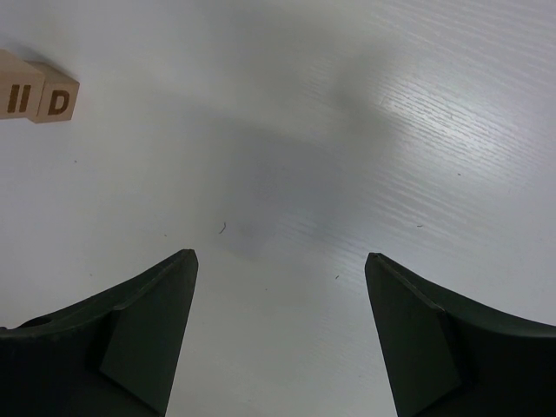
Q: how far till the fingertips are even with the wood block seen at (x=61, y=90)
Use inches. Digits only.
A: 5.2
Q: Could you work out how far sideways the hand has to go to line up with the wood block seen at (x=61, y=90)? Use inches.
A: 5.8 to the left
